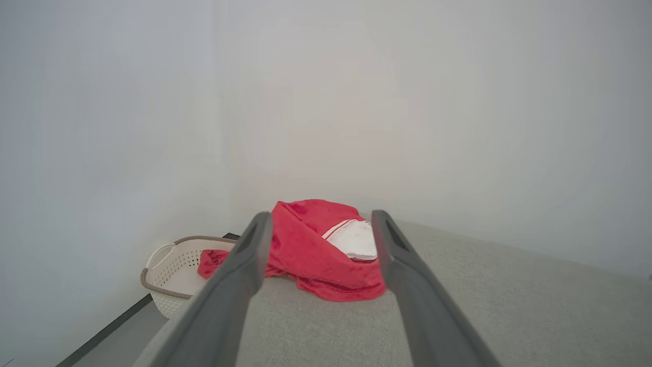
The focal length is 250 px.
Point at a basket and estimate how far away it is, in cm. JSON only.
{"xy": [170, 278], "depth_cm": 75.3}
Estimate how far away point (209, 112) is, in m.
0.831
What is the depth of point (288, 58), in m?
0.685
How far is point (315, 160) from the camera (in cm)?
77.1
